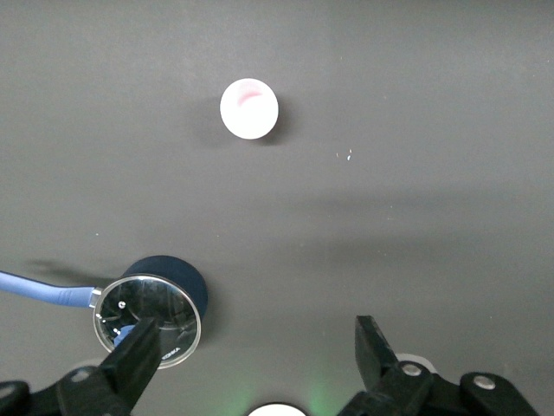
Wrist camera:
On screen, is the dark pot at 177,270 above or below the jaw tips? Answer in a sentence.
In the shot, the dark pot at 177,270 is above the jaw tips.
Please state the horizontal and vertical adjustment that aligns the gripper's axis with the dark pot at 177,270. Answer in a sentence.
Go 15.9 centimetres left and 7.0 centimetres down.
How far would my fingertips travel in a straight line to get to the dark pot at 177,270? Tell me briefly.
About 42.3 centimetres straight-line.
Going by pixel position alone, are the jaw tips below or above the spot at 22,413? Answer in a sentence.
The jaw tips appear above the spot at 22,413 in the photo.
